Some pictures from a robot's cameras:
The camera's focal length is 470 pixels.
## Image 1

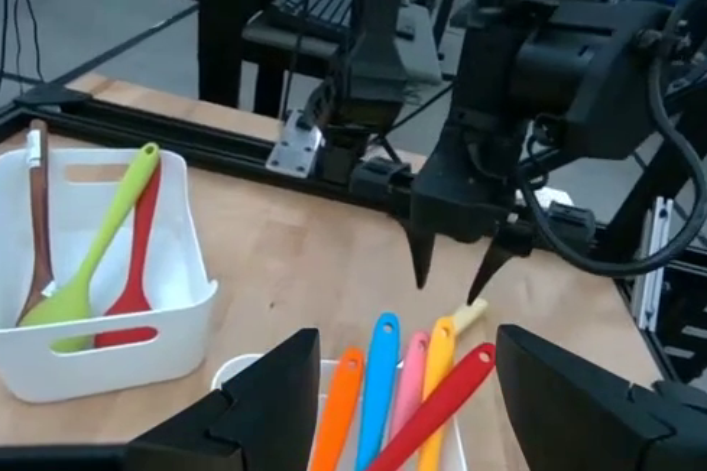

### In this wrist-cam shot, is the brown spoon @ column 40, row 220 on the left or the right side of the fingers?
Looks like left.

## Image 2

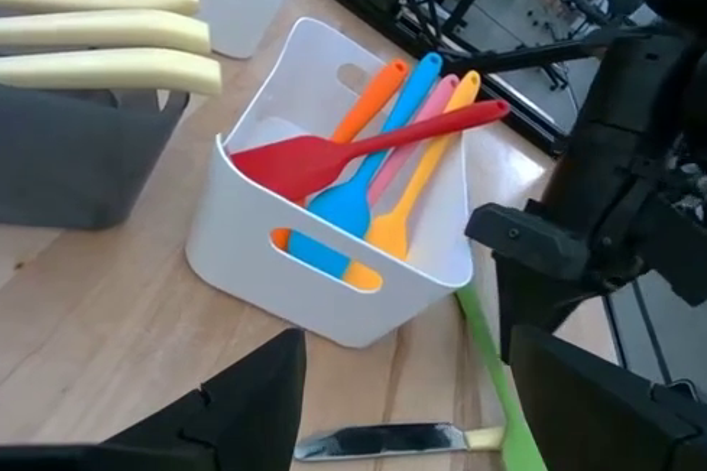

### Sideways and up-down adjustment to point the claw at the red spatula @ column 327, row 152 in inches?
Needs 1.2 inches to the left and 0.8 inches up to point at the red spatula @ column 327, row 152.

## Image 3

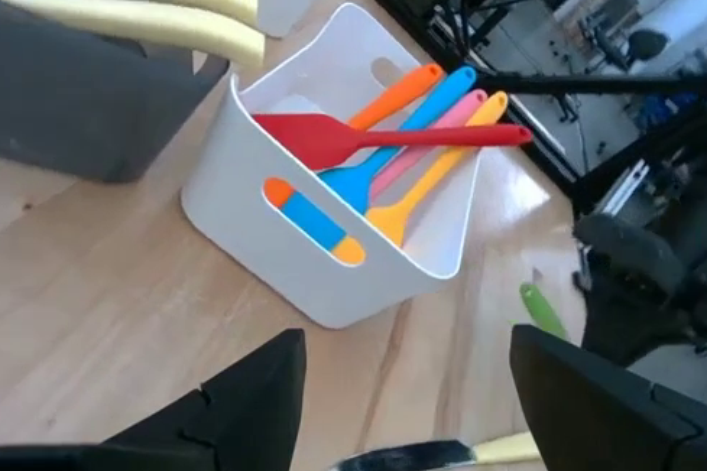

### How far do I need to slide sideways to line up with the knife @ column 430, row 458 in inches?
Should be 1.1 inches to the right.

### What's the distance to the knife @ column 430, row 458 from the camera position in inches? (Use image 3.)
Depth: 10.4 inches.

